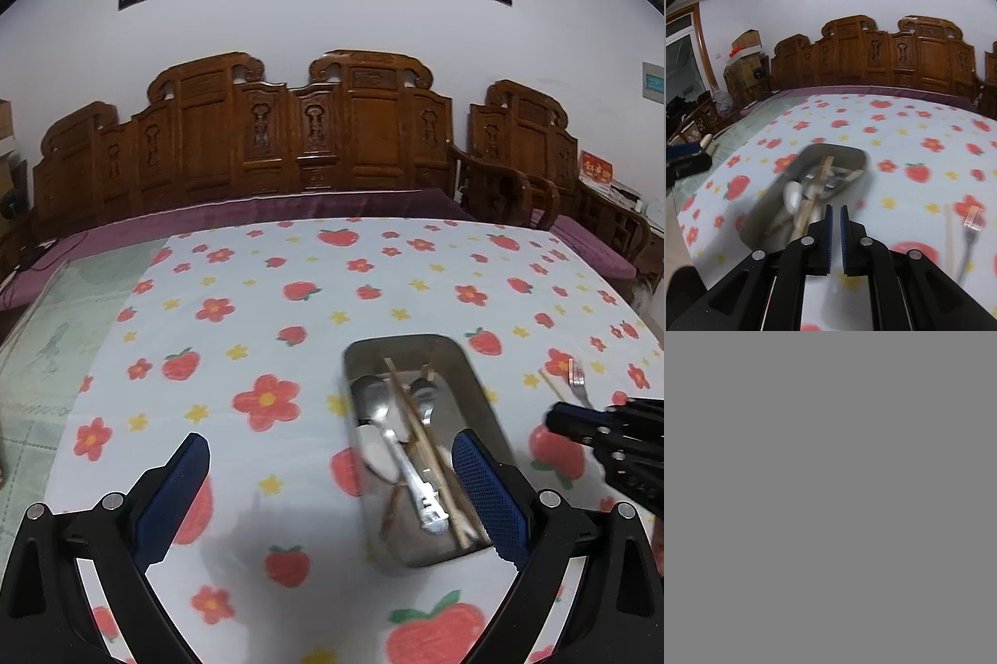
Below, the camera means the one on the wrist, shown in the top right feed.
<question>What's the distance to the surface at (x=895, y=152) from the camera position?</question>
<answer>Along the camera's viewing axis, the surface at (x=895, y=152) is 0.310 m out.</answer>
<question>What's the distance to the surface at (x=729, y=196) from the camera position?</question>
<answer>Along the camera's viewing axis, the surface at (x=729, y=196) is 0.310 m out.</answer>
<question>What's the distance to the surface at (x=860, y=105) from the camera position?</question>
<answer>Along the camera's viewing axis, the surface at (x=860, y=105) is 0.532 m out.</answer>
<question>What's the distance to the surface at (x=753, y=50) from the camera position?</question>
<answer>Along the camera's viewing axis, the surface at (x=753, y=50) is 1.367 m out.</answer>
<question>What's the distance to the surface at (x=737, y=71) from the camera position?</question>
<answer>Along the camera's viewing axis, the surface at (x=737, y=71) is 1.394 m out.</answer>
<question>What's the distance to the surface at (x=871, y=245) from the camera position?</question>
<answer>Along the camera's viewing axis, the surface at (x=871, y=245) is 0.073 m out.</answer>
